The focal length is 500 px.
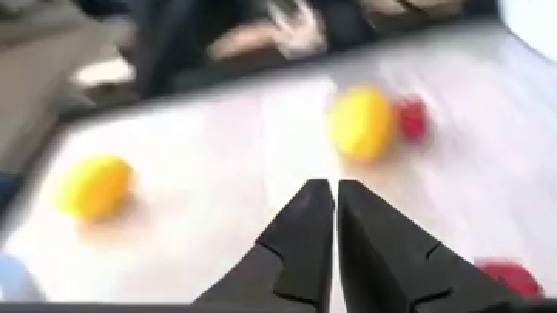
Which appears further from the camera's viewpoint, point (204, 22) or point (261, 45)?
point (261, 45)

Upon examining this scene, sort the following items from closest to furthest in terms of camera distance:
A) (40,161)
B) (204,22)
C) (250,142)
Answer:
(204,22), (250,142), (40,161)

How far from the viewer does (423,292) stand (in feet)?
0.201

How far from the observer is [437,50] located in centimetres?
53.0

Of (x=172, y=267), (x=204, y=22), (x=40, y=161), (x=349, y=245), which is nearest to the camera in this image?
(x=349, y=245)

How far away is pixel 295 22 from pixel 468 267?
61.5cm

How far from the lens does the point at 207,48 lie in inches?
10.35

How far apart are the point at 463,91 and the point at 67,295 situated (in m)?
0.369

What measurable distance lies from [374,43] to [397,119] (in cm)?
18.6

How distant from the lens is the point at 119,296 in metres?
0.356

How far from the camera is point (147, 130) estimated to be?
550 mm

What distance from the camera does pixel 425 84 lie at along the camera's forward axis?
480mm

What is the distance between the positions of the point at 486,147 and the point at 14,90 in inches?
141.61

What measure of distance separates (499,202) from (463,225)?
0.031 meters

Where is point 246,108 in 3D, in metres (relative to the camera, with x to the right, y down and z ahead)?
(-0.034, -0.051, 0.532)

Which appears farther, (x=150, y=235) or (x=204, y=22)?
(x=150, y=235)

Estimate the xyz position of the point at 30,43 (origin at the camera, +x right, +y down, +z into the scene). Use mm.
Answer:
(-2056, -935, 4113)

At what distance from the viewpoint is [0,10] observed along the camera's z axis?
4.696 meters

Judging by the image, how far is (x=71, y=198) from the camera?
1.365 ft

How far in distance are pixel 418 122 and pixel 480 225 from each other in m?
0.111

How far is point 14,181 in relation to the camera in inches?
19.62

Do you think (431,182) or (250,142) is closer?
(431,182)

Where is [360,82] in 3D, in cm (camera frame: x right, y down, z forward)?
(8.5, -7.8, 51.7)
